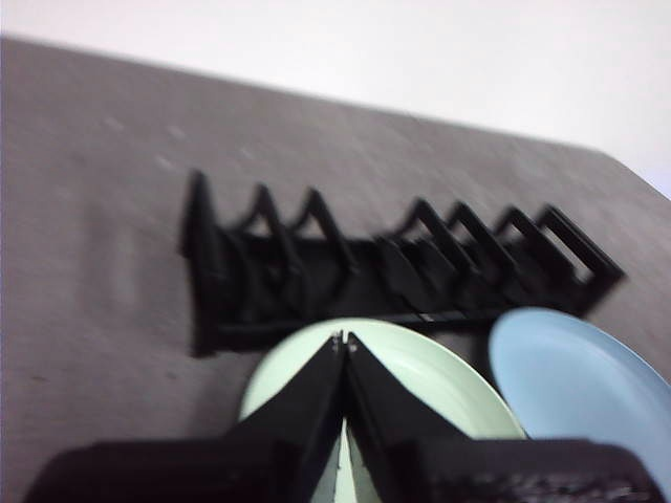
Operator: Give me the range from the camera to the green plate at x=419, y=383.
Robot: 36.4 cm
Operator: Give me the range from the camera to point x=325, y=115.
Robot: 71.1 cm
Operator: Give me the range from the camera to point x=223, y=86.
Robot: 66.9 cm
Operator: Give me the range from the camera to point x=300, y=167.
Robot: 56.9 cm
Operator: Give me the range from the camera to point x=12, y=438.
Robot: 24.8 cm
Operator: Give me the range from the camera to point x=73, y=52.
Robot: 59.4 cm
